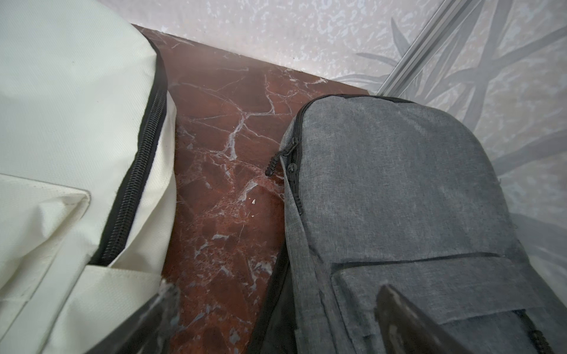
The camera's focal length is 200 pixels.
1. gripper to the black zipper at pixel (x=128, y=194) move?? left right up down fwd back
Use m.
0.098m to the left, 0.020m up and 0.049m forward, relative to the hand.
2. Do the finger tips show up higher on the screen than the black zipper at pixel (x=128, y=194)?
No.
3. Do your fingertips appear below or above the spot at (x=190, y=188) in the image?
The fingertips appear below the spot at (x=190, y=188) in the image.
